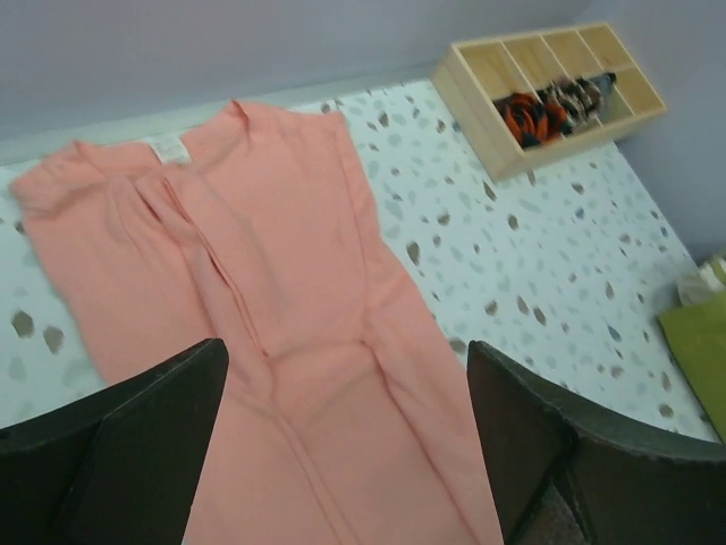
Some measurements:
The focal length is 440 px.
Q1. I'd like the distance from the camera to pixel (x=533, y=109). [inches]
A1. 19.9 in

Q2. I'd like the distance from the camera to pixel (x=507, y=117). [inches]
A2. 19.1 in

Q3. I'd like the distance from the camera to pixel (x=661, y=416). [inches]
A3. 19.1 in

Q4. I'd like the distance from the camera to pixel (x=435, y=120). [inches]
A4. 20.7 in

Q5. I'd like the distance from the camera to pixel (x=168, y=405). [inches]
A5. 4.0 in

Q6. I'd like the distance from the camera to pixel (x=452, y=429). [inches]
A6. 15.6 in

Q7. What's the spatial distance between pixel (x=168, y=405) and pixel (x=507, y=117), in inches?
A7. 18.7 in

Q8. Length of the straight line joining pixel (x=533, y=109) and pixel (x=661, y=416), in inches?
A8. 14.7 in

